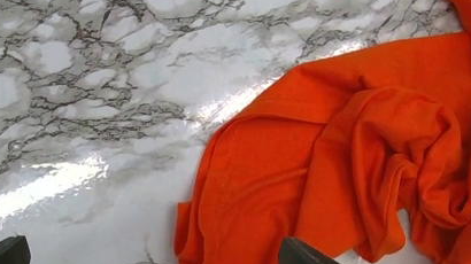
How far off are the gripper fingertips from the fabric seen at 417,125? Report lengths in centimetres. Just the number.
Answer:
22.4
